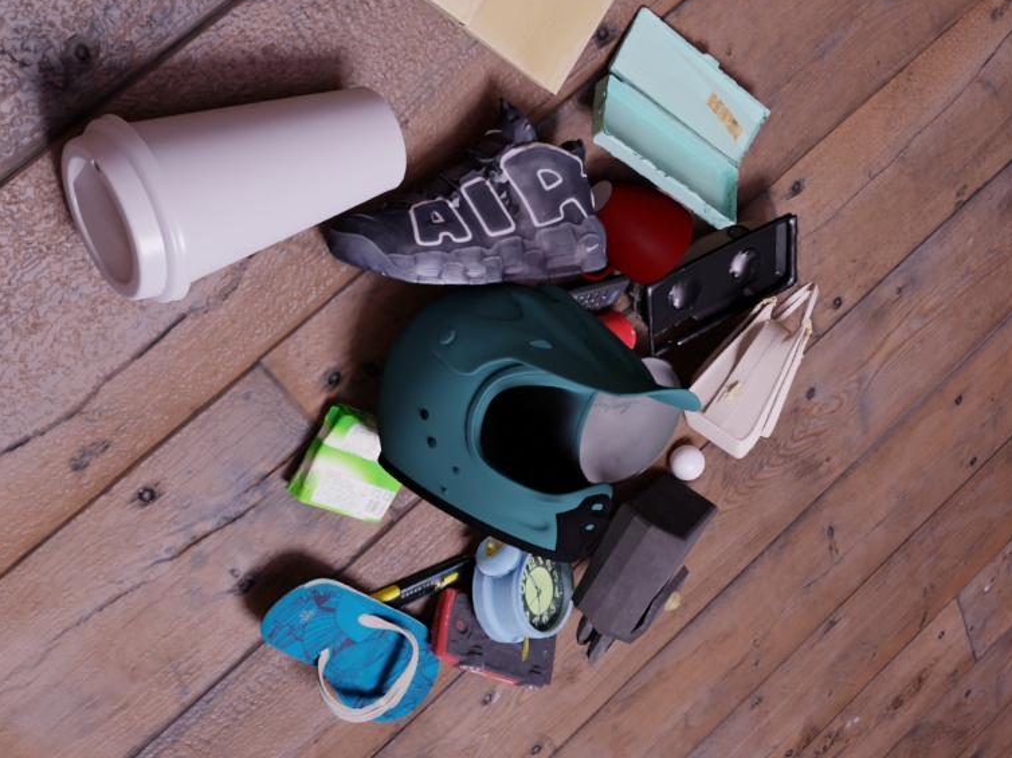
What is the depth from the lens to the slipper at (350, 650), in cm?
122.4
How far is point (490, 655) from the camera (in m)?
1.311
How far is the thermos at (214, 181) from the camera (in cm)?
89.3
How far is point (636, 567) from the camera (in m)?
1.301
